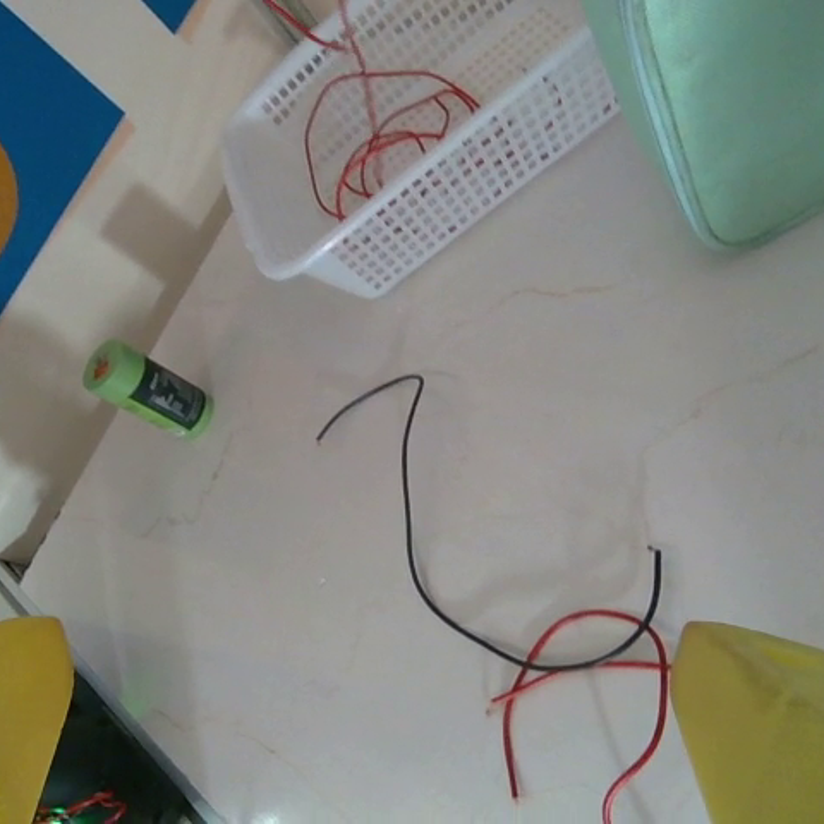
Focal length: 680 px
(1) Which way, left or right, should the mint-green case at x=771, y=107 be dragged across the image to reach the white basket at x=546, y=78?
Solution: left
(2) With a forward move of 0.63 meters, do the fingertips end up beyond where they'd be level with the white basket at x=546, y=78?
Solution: yes
